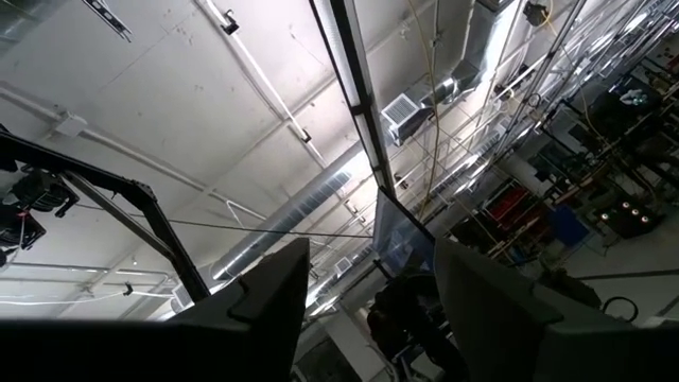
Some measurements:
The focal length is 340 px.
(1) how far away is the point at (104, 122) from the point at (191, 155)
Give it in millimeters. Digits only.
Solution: 746
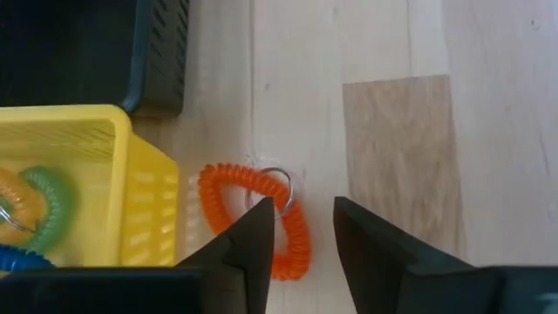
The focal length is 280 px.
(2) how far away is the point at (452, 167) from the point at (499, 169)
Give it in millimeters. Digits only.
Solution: 18
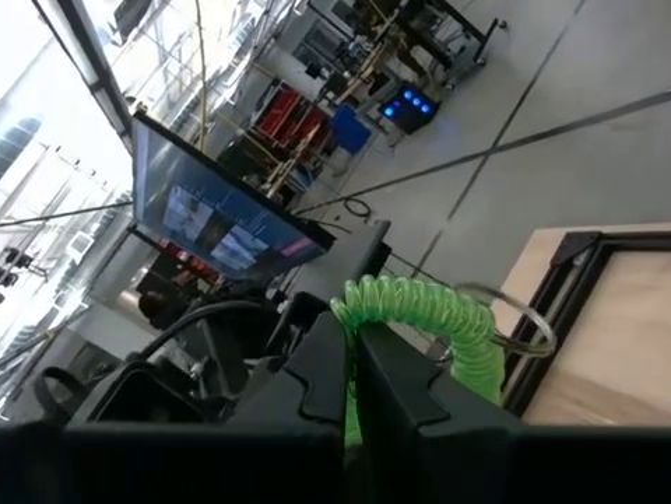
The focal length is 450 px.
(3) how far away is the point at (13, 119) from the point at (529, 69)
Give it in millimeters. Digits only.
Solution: 3870
